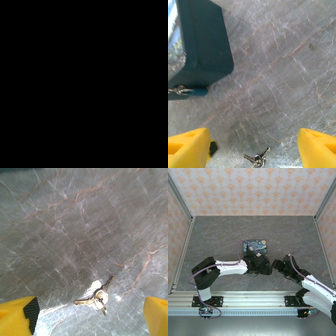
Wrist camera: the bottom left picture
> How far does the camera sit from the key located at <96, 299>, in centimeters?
13.3 centimeters
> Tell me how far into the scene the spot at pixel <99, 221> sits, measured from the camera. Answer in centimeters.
13.0 centimeters
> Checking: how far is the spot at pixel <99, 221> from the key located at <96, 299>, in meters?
0.075 meters
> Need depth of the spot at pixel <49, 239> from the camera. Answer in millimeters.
116 millimeters
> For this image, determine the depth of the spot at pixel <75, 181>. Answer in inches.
4.7 inches
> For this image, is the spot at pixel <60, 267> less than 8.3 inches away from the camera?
yes
